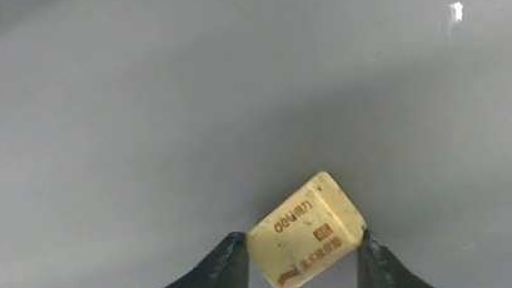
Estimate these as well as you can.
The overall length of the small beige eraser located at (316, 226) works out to 1.3 in.
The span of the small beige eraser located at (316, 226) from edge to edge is 0.9 in.
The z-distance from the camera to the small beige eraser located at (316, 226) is 5.3 in.
